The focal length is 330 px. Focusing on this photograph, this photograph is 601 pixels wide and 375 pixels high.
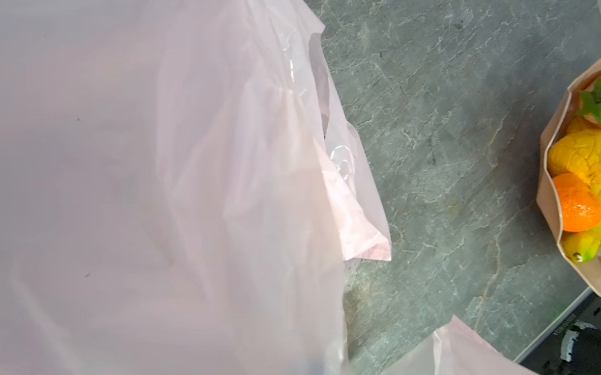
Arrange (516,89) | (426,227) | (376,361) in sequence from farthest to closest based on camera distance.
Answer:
1. (516,89)
2. (426,227)
3. (376,361)

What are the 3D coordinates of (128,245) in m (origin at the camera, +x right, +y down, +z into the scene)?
(-0.121, 0.039, 0.234)

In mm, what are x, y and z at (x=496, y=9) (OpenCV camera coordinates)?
(226, -191, 385)

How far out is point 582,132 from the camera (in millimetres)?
363

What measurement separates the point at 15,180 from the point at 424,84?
35.1cm

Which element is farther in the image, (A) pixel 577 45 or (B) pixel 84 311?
(A) pixel 577 45

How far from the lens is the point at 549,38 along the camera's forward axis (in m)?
0.42

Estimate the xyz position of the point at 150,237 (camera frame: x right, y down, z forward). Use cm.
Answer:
(-10.7, 3.4, 23.7)

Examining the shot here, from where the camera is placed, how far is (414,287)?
33.3 cm

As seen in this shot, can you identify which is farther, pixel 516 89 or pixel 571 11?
pixel 571 11

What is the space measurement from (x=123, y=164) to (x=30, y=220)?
64 mm

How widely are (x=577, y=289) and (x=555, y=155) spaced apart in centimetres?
18.0

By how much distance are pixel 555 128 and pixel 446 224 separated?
14.2 centimetres

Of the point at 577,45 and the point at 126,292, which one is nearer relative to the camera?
the point at 126,292

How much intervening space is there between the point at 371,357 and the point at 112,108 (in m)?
0.30

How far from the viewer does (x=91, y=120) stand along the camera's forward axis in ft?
0.76

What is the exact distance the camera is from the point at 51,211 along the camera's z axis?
0.22 meters

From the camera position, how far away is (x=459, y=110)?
36.0cm

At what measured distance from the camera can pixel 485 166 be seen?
37.1 centimetres

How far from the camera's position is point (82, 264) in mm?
223

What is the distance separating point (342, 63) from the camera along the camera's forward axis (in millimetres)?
311

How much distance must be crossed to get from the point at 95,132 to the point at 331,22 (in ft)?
0.71

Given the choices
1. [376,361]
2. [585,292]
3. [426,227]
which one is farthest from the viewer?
[585,292]
